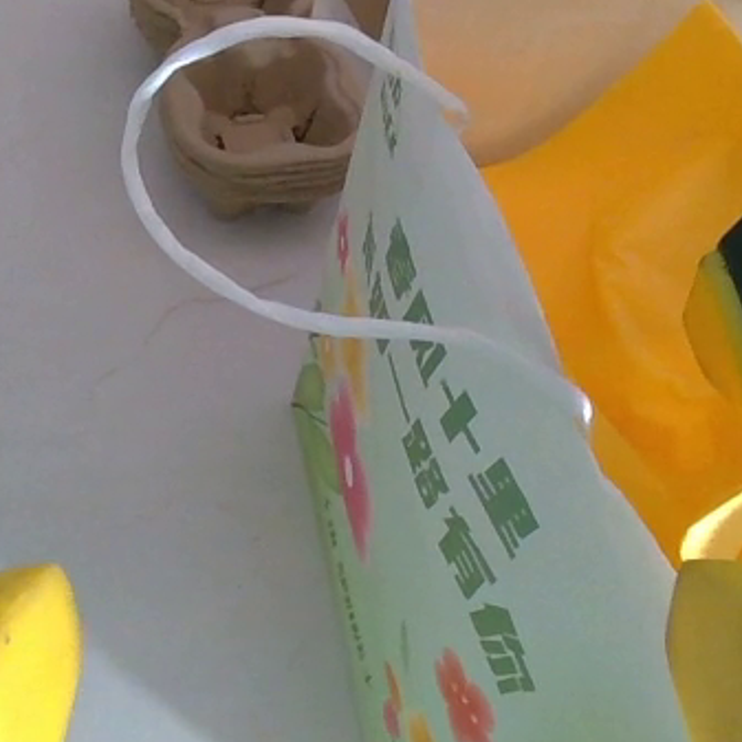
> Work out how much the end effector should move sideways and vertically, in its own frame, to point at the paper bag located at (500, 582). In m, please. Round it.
You'd move 0.03 metres to the right and 0.07 metres down.
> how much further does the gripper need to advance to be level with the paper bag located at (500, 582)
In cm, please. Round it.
7 centimetres.
